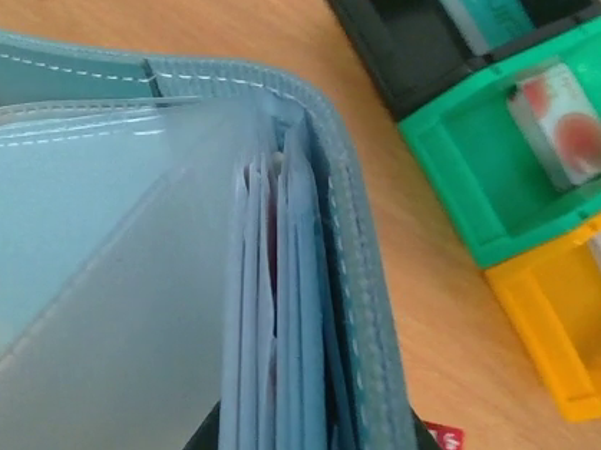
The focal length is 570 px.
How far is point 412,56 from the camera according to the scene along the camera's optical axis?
1.486 ft

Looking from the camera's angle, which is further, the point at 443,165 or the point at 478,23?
the point at 478,23

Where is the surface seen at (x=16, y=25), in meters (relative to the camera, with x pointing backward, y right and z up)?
(-0.379, -0.194, 0.137)

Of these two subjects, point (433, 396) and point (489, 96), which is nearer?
point (433, 396)

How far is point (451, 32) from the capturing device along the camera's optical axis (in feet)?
1.536

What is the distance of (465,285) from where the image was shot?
422 millimetres

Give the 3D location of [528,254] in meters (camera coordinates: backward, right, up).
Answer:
(-0.376, 0.153, -0.020)

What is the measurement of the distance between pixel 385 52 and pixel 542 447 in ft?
1.011

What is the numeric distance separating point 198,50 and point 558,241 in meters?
0.283

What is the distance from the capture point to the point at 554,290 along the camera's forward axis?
0.439m

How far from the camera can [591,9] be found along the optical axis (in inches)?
16.23

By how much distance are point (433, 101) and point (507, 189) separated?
0.111 meters

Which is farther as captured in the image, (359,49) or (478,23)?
(478,23)

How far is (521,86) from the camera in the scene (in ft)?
1.458

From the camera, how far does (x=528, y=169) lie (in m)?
0.457

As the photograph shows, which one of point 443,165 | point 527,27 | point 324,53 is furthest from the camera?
point 527,27

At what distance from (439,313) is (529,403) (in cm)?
9.5

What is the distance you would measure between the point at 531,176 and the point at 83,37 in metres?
0.358

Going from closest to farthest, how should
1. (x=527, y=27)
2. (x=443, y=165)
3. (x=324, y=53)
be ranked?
(x=443, y=165)
(x=324, y=53)
(x=527, y=27)

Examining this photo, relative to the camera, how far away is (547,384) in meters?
0.390

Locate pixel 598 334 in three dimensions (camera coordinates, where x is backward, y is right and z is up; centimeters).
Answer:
(-44.1, 23.4, -8.6)

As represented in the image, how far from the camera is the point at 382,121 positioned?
0.435m

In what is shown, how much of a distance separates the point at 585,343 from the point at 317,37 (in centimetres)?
31.6
